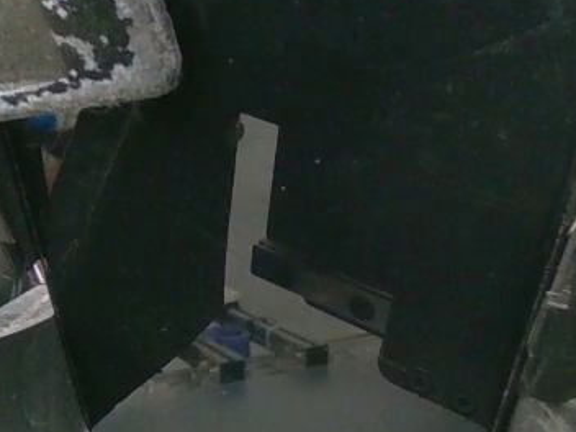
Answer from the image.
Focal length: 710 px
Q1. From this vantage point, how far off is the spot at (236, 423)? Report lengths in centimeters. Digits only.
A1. 10.1

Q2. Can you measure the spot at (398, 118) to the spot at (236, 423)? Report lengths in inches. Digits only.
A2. 2.0

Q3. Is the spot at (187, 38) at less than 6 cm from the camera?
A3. No

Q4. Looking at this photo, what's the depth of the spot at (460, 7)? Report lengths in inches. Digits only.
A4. 2.8

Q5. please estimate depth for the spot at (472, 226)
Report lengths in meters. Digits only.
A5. 0.079

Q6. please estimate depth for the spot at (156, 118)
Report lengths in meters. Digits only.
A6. 0.084

